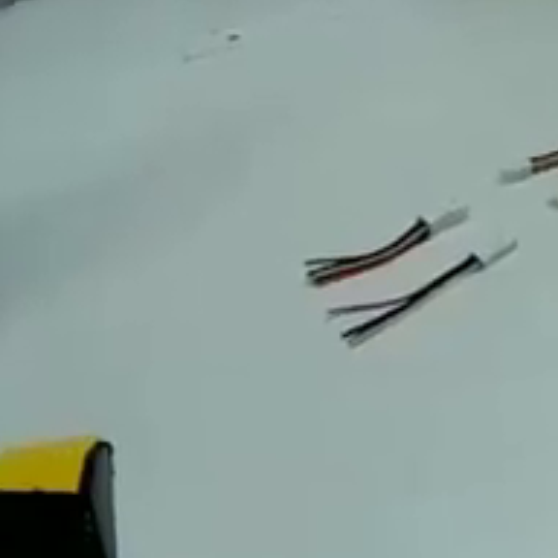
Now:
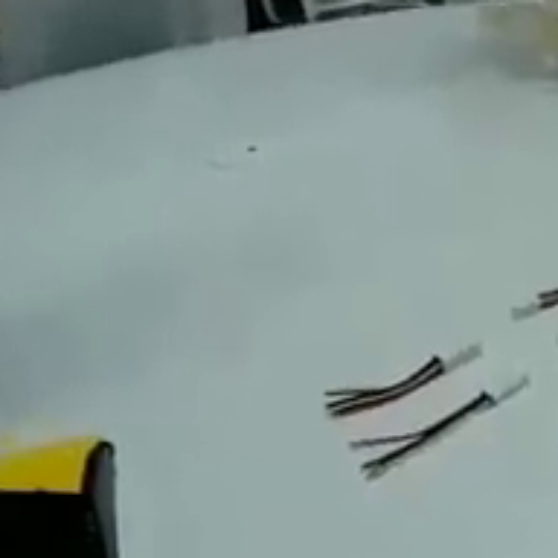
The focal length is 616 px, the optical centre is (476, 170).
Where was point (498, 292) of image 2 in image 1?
[485, 157]
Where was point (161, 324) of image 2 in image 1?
[143, 209]
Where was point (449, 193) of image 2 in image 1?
[436, 68]
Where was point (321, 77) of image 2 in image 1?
out of view
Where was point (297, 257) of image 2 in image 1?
[281, 135]
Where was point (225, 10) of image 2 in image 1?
out of view
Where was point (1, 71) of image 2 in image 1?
out of view
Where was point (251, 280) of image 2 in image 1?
[234, 160]
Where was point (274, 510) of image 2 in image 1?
[255, 384]
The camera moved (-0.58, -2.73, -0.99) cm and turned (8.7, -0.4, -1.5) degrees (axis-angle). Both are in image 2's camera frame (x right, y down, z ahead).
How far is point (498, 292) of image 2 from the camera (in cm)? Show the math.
Same point in image 1: (485, 157)
Lens distortion: small
Corrected for the turn = (485, 157) rotated by (-8.7, 0.4, 1.5) degrees = (489, 251)
Shift in y = 251 − 292 = -41 px
Pixels from centre = 251 − 170 = 81 px
Depth = (focal length × move down − pixels from centre × move ahead) ÷ shift = (616 × (-2.73) − 81 × (-0.99)) ÷ (-41) = (-1681.68 − (-80.19)) ÷ (-41) = -1601.49 ÷ (-41) = 39.1 cm
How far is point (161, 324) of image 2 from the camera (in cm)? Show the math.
Same point in image 1: (143, 209)
Lens distortion: too large to triangulate
Estimated depth ≈ 35.1 cm
